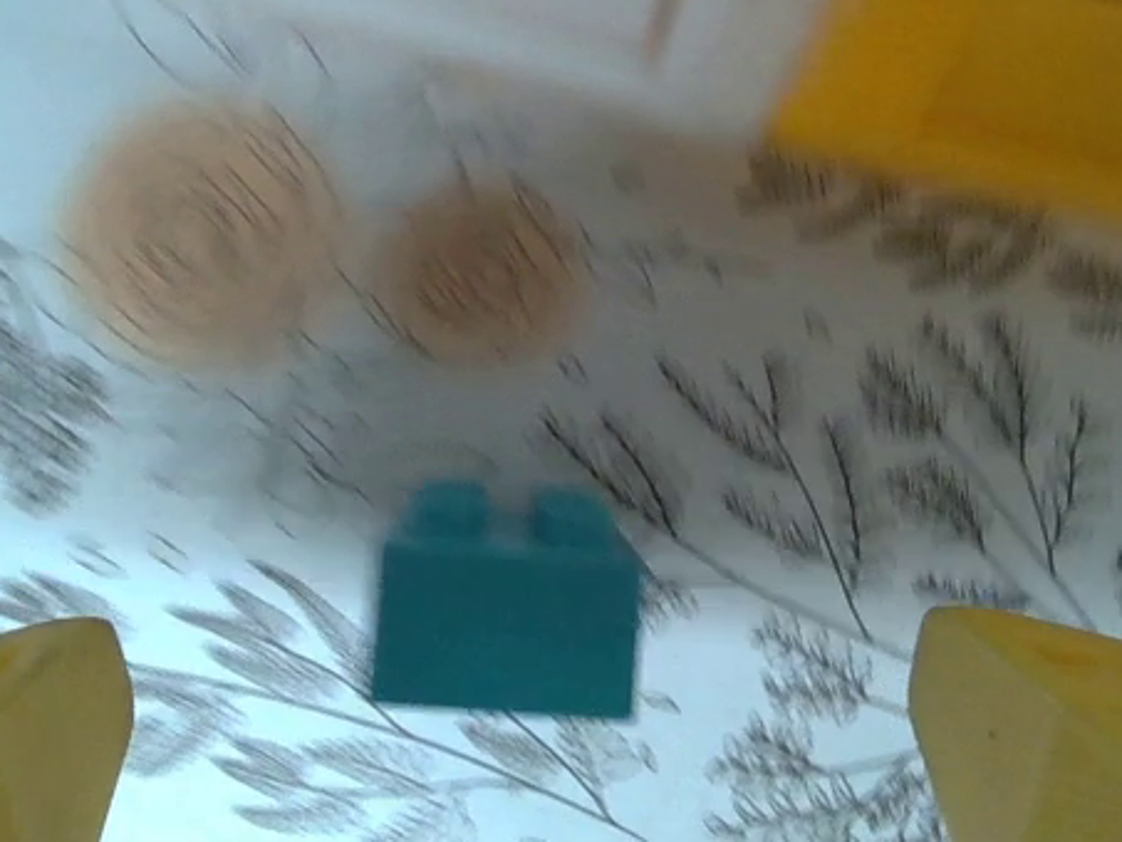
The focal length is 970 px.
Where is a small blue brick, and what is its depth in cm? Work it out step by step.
Location: (506, 612)
Edges: (380, 589), (637, 607)
Span in pixels = √((637 − 380)² + (607 − 589)²) = 258 px
Real span ≈ 3.0 cm
Distance from the camera = focal length × real span ÷ span in pixels = 970 × 3.0 ÷ 258 = 11.3 cm
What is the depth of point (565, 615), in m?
0.11
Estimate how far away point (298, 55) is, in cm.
14.8
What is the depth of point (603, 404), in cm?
14.5
